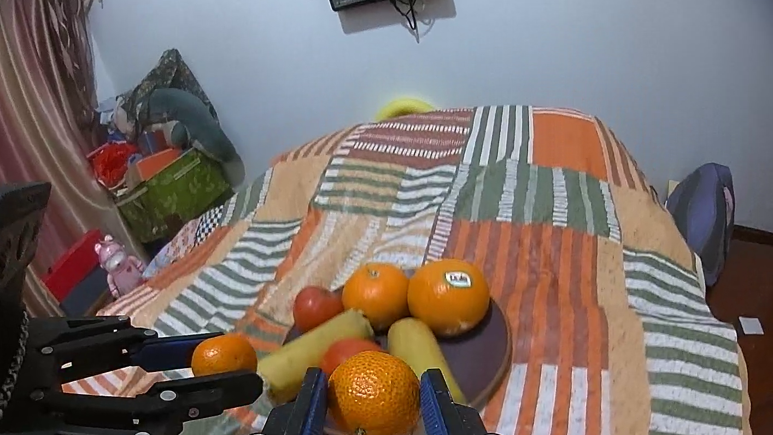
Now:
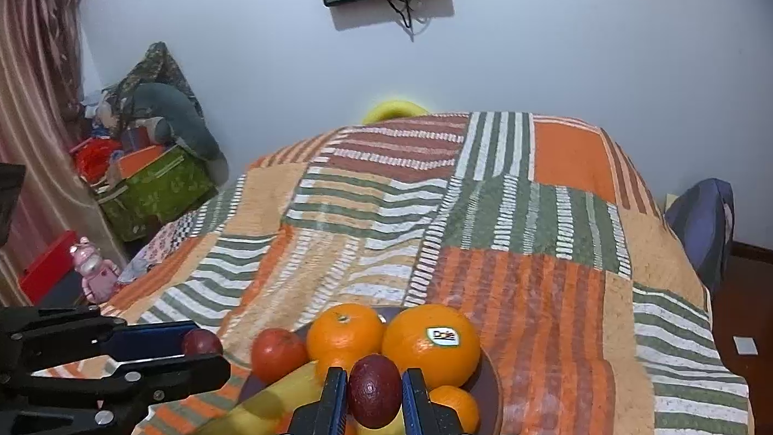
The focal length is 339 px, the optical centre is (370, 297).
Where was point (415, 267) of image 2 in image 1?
[431, 237]
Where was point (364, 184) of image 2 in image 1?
[383, 172]
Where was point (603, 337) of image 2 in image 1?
[598, 289]
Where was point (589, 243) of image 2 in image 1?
[582, 213]
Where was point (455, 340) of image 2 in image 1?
[468, 282]
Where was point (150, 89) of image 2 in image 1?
[165, 94]
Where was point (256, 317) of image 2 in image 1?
[292, 284]
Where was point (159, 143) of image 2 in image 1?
[176, 146]
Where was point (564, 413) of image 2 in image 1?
[565, 345]
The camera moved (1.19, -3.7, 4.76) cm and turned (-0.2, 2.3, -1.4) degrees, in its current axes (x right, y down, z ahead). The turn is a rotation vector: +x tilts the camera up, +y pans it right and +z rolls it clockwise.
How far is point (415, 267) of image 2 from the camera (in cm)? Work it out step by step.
In image 1: (431, 237)
Lens distortion: small
Without the rotation = (431, 237) rotated by (0.2, -2.3, 1.4) degrees = (419, 238)
Shift in y = 238 - 267 = -29 px
Pixels from centre = 238 - 297 = -59 px
Depth = (focal length × move down - pixels from centre × move ahead) / shift = (339 × (-3.7) - (-59) × 4.76) / (-29) = (-1254.3 - (-280.84)) / (-29) = -973.46 / (-29) = 33.6 cm
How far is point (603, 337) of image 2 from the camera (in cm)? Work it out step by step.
In image 1: (598, 289)
Lens distortion: too large to triangulate
Depth ≈ 23.8 cm
